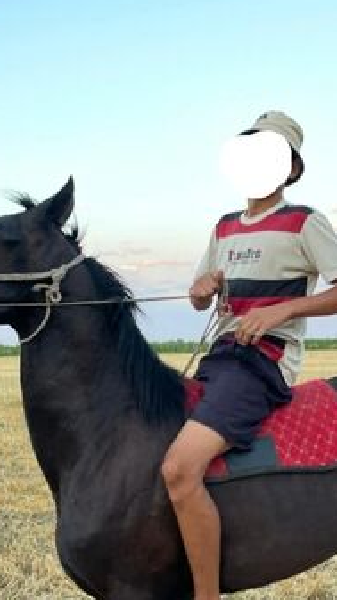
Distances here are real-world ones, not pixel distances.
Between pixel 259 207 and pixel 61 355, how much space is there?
3.26ft

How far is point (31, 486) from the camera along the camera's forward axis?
11567 mm

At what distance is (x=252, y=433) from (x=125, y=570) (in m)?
0.71

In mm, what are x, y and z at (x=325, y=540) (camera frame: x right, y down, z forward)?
(638, 979, 3824)

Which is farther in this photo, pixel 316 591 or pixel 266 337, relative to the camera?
pixel 316 591

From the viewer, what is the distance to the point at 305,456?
377cm

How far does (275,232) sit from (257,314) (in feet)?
1.15

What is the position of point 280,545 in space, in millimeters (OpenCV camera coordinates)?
(446, 978, 3741)

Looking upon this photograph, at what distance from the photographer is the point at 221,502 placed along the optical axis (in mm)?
3639

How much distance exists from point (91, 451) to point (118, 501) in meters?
0.23

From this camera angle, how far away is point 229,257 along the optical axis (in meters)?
3.86

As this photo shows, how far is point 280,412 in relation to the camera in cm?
384

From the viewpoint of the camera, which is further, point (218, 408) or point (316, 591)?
point (316, 591)

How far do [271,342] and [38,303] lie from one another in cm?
93

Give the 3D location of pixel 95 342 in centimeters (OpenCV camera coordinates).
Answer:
(-29, 17, 379)

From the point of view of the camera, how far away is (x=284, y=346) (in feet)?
12.4

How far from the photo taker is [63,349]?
3.76 meters

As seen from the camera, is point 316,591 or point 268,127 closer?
point 268,127

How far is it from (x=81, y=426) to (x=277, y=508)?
839mm

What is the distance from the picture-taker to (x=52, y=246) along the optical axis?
378 cm

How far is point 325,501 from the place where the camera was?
3.79m
